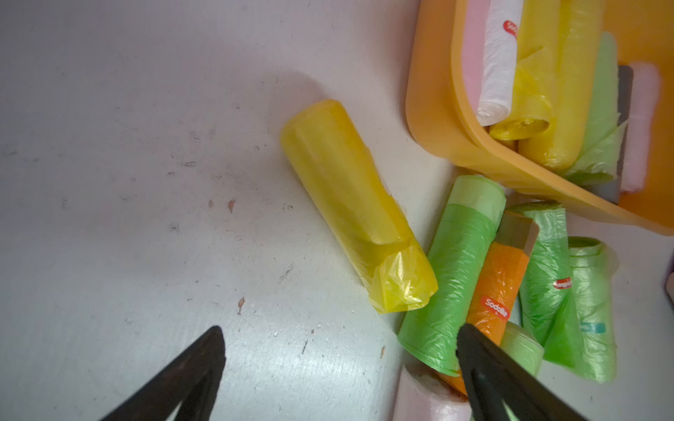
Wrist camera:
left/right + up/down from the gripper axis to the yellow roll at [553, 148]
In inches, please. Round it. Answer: right by 8 / up by 1
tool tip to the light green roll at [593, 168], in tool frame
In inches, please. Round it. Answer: right by 10 / up by 1 / forward by 6
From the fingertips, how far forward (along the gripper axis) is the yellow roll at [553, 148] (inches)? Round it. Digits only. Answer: 6
